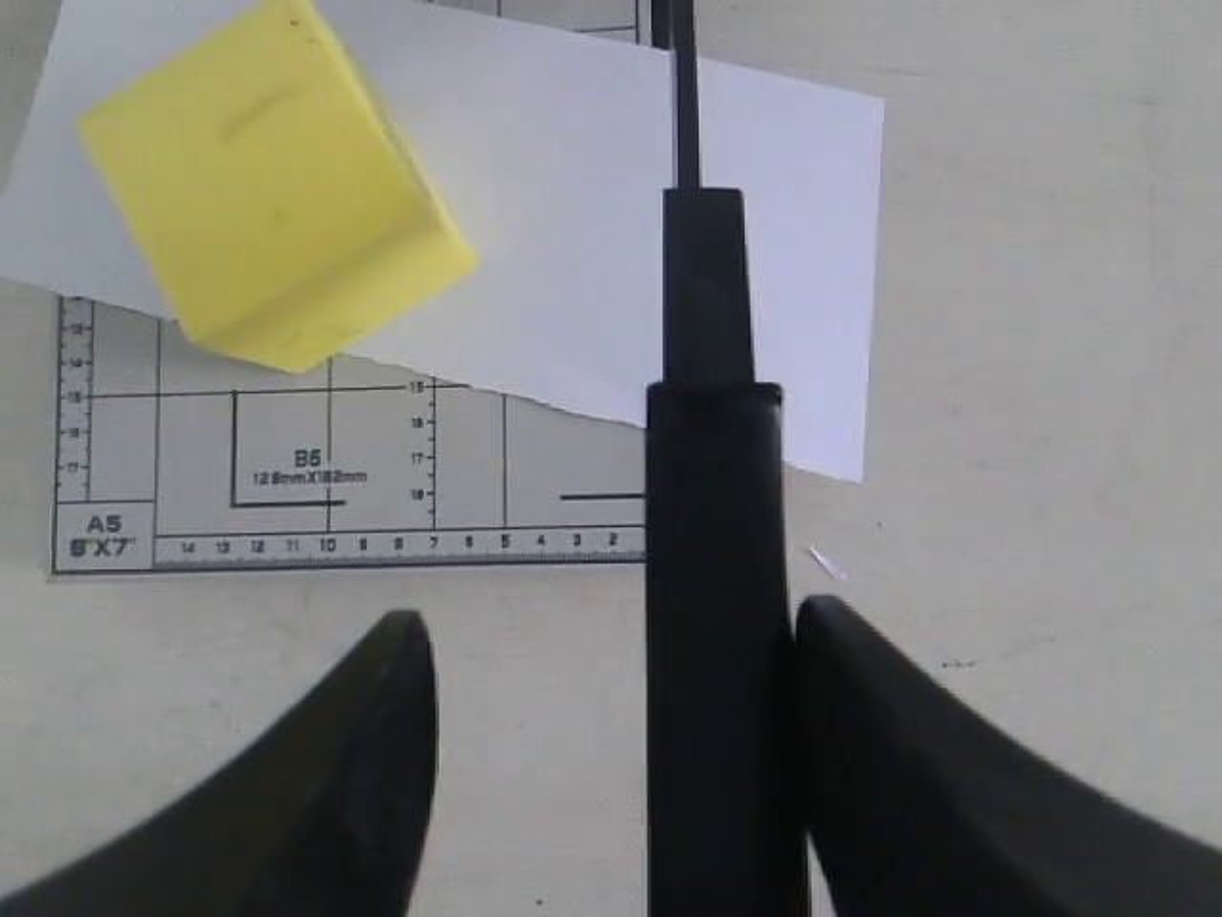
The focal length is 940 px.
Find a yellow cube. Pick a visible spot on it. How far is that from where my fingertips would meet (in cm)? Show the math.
Where the fingertips would meet: pixel (619, 682), depth: about 12.0 cm
Yellow cube: pixel (291, 228), depth: about 21.1 cm
Ahead = object depth - fingertip depth = 21.1 - 12.0 = 9.1 cm
Right of the fingertips: about -7.2 cm
Down from the fingertips: about -7.6 cm
Distance = sqrt(ahead^2 + right^2 + down^2) = sqrt(9.1^2 + (-7.2)^2 + (-7.6)^2) = 13.9 cm
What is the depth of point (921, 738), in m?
0.083
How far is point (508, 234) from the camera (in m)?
0.269
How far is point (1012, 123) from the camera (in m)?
0.297
